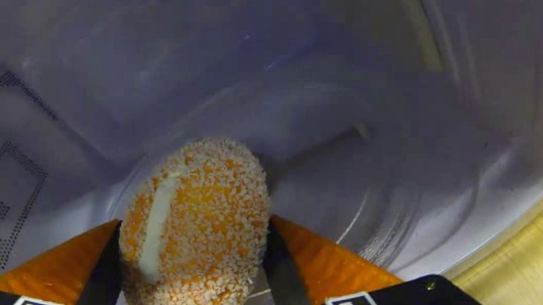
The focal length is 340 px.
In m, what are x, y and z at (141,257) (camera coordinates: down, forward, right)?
(0.046, 0.110, -0.044)

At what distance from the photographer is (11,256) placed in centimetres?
17.5

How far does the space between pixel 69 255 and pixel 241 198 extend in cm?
7.0

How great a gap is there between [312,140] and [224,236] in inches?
4.41

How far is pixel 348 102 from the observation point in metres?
0.216

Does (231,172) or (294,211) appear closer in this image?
(231,172)

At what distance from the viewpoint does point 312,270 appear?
4.10 inches

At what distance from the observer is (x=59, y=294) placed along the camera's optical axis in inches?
3.02

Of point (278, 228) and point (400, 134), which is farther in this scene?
point (400, 134)

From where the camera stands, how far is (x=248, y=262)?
0.118 metres

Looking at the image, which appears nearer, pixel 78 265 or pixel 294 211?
pixel 78 265

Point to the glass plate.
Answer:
[405,192]

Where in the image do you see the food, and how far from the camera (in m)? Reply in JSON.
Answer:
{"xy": [196, 238], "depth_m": 0.114}

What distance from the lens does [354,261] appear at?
0.109m

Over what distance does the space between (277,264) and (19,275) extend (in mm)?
92

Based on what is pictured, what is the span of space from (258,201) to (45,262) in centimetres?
8.5

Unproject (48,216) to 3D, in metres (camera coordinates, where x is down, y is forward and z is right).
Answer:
(0.074, 0.233, -0.184)

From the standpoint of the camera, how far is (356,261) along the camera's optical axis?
110mm

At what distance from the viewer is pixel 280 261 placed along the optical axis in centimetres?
11.9
